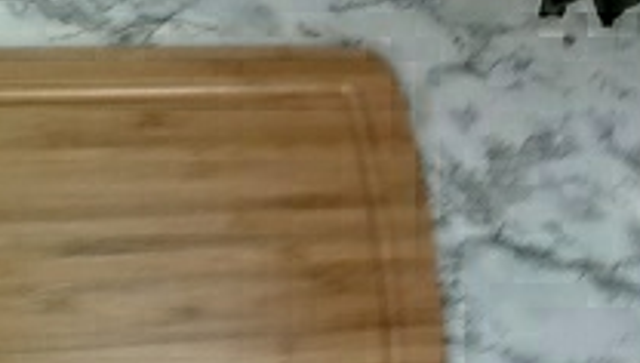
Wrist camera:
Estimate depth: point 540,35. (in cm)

About 44.4 cm.

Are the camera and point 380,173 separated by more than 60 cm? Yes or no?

No.

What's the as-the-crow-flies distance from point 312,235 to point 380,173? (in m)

About 0.039 m.

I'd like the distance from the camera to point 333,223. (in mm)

About 402 mm.

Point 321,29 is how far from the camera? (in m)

About 0.437 m.

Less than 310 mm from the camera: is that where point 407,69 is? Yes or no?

No.

